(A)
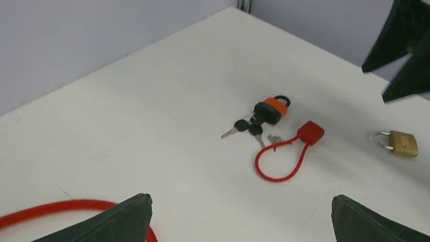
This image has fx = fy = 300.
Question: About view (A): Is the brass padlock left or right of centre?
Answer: Right

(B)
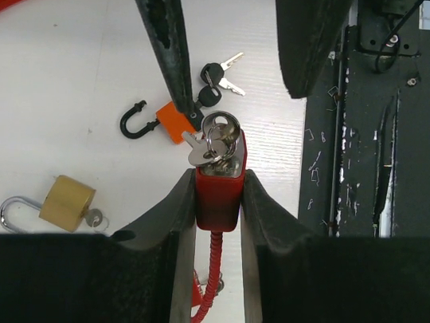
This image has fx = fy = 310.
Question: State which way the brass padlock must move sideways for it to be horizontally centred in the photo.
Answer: Right

